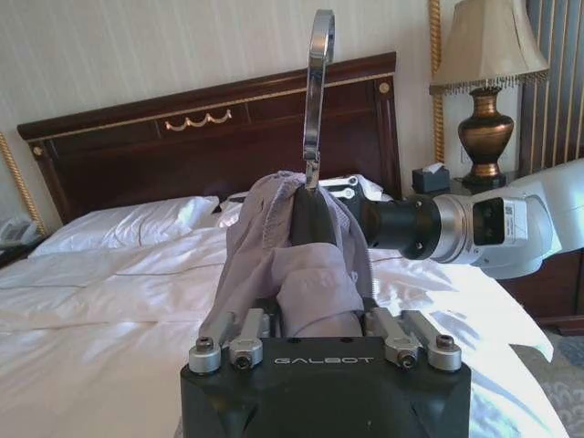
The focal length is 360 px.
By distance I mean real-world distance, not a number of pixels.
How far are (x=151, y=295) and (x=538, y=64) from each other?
1.518m

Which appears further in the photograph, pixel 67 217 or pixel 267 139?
pixel 67 217

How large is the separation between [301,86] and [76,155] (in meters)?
1.272

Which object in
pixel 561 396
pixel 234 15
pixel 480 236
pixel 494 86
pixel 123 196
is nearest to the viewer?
pixel 480 236

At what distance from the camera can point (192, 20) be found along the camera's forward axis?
1.691 m

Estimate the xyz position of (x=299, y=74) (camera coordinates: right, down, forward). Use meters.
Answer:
(0.030, -0.693, 1.669)

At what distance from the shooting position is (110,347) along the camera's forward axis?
867 millimetres

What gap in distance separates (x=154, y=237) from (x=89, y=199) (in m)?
0.710

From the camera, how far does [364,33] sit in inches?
64.31

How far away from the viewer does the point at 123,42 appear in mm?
1757

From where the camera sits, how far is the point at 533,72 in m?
1.275

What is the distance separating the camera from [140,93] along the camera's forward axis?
183.4cm

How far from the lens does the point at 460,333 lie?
28.33 inches

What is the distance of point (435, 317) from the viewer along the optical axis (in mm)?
773

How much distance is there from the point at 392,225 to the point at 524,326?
65.1 centimetres

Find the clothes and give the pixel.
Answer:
(305, 291)

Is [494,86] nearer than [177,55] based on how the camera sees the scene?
Yes

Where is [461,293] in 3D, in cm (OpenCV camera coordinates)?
(37.5, 15.6, 79.9)
